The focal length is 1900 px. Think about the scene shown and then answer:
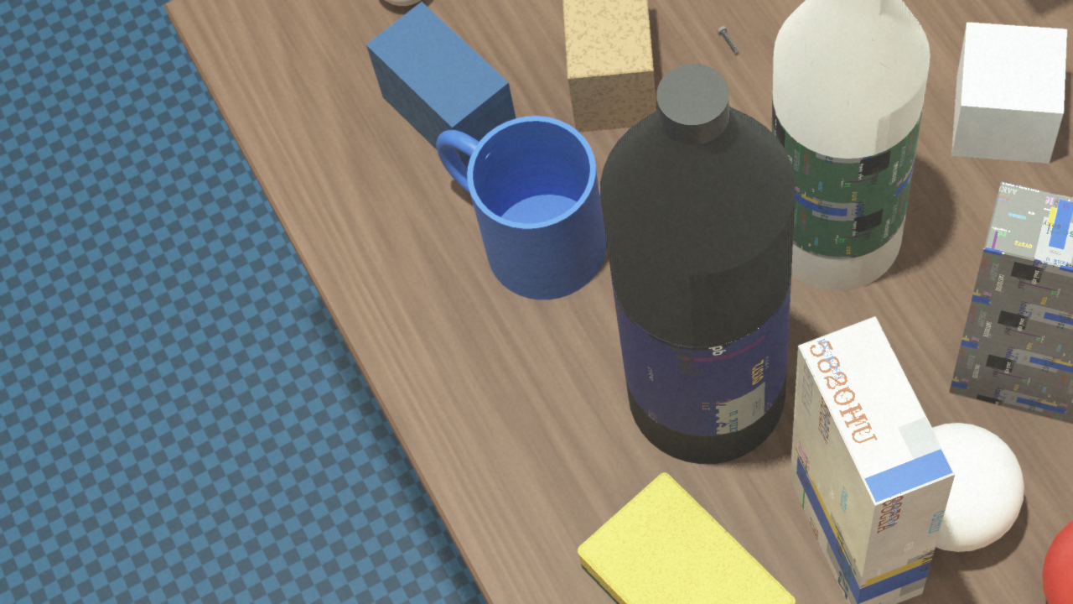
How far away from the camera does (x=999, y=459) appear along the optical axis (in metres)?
0.969

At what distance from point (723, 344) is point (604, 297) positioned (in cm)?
19.8

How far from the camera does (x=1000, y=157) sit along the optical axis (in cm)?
111.0

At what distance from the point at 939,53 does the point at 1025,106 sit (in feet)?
0.327

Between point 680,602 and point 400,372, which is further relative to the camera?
point 400,372

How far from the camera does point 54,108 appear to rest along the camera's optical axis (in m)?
2.002

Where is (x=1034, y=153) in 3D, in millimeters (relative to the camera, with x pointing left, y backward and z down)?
(-288, -1101, -86)

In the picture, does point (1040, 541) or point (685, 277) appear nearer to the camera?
point (685, 277)

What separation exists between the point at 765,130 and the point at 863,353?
113mm

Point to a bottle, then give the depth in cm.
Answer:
(701, 269), 83.8 cm

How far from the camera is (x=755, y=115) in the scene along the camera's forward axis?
1.142 metres

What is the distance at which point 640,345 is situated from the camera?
3.078 ft

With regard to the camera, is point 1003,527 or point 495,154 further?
point 495,154

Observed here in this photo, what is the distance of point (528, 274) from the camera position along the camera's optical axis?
1.074 meters

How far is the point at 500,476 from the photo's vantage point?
3.466 feet

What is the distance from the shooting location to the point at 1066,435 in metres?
1.034

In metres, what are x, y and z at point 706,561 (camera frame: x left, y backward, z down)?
(-0.089, -0.996, 0.136)

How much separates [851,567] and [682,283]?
199 millimetres
